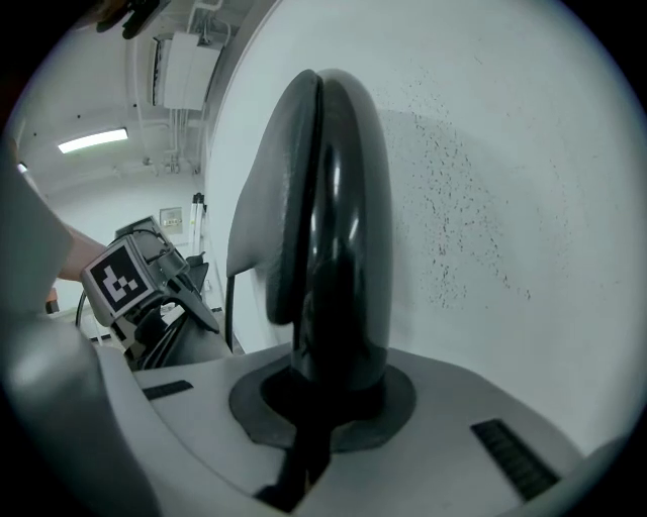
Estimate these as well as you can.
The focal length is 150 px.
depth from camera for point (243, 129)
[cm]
Around 37 centimetres.
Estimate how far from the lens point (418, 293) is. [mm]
Close to 102 millimetres.
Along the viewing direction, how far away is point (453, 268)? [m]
About 0.08 metres from the camera.
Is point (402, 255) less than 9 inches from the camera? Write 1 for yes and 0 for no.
1
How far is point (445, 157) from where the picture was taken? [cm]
I'd say 7 centimetres.
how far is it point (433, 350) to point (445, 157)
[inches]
6 inches
